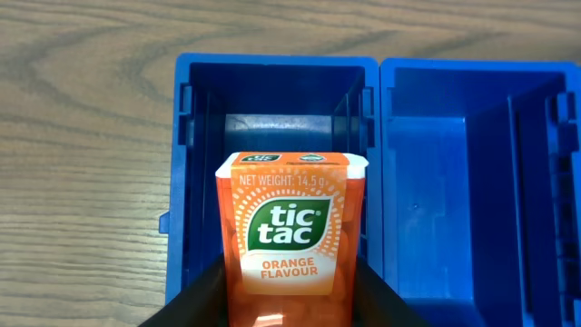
How far away from the fingertips is the held orange mint box located at (292, 231)? Roughly is fine. Spell it out. -> three centimetres
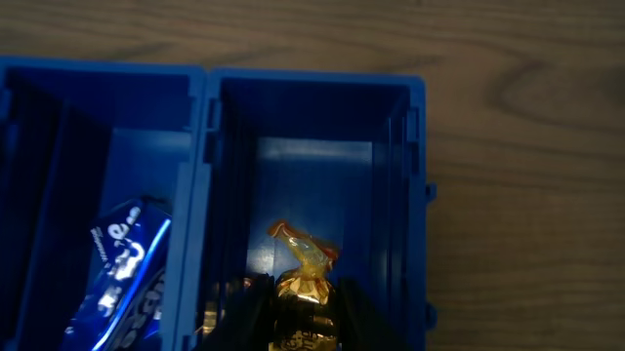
How far away from the fingertips is the blue tray located at (200, 146)? Roughly is fine. Spell it out. -> eight centimetres
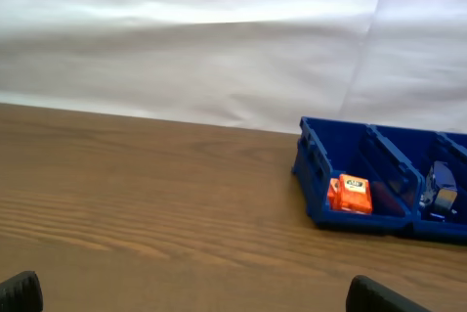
How far away from the fingertips is the tray located at (312, 186)? Roughly is fine. Spell it out. -> thirty-four centimetres
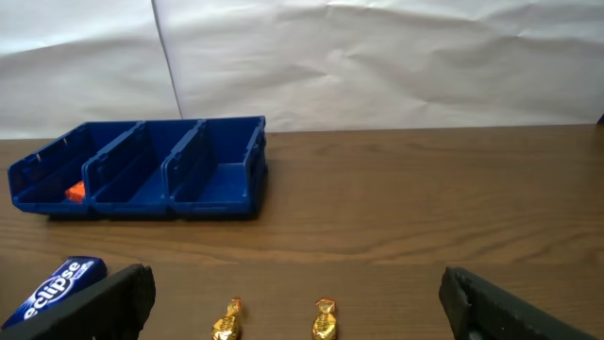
How far away from the fingertips is the gum pack located at (52, 289)? Roughly is fine. Spell it out. -> twenty-nine centimetres
